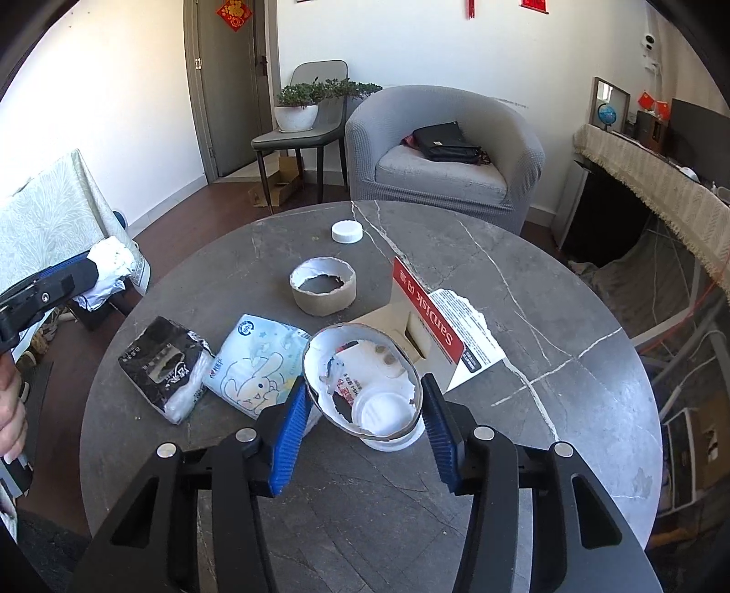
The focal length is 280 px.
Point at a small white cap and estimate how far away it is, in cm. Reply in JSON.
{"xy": [346, 231], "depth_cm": 26.7}
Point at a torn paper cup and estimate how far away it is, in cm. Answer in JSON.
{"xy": [315, 303], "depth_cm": 19.5}
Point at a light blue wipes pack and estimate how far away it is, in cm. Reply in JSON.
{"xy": [257, 367], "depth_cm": 14.9}
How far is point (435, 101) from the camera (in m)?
1.037
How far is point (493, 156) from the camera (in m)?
0.944
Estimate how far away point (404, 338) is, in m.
0.181
